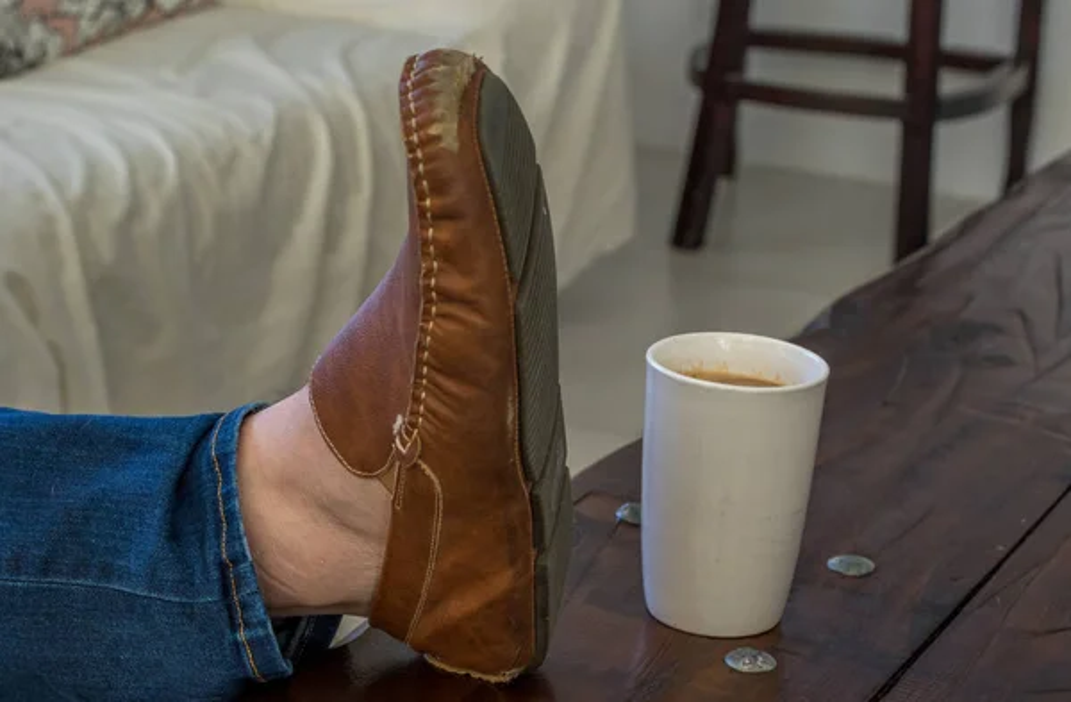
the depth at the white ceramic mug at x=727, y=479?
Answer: around 112.0 cm
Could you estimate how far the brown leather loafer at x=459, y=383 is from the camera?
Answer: around 105.8 cm
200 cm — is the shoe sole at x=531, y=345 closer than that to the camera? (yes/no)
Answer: yes
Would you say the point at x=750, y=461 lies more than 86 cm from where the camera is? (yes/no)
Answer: yes
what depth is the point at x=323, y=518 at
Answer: around 112.6 cm
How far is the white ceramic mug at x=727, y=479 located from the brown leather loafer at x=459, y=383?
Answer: around 14.5 cm
